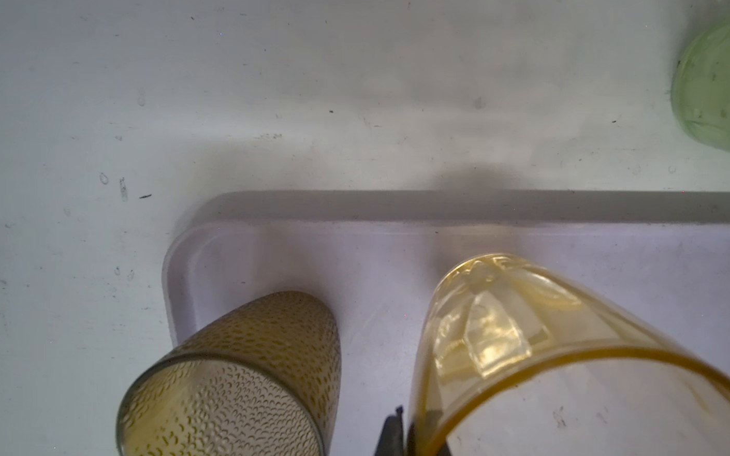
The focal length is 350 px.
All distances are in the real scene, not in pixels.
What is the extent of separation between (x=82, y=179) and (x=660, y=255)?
0.302 metres

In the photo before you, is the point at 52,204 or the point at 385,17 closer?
the point at 385,17

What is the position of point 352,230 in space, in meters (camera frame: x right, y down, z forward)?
(-0.005, 0.001, 0.182)

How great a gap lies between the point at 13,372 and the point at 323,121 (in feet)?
0.787

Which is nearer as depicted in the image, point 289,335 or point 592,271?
point 289,335

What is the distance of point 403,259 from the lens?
0.597ft

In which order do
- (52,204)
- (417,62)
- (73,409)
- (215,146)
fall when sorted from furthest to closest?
(73,409), (52,204), (215,146), (417,62)

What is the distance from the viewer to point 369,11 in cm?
16.2

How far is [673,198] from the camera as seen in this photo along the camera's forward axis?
15.7cm

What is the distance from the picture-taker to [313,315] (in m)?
0.168

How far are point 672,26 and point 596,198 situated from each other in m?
0.078

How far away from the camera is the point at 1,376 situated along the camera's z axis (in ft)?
0.793

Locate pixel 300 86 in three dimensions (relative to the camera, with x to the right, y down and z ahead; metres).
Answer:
(-0.030, -0.063, 0.174)

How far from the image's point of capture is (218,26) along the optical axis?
17.4 cm

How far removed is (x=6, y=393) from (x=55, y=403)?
0.030 m

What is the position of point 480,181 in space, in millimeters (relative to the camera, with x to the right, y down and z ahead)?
(59, -22, 170)

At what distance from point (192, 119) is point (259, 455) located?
15.3 cm

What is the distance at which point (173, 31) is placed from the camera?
17.8cm

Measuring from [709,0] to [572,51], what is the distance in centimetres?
6.2

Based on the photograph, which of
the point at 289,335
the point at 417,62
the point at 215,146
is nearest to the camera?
the point at 289,335

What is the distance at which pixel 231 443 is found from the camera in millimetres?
168

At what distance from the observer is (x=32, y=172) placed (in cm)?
20.6

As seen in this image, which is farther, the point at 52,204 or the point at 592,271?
the point at 52,204
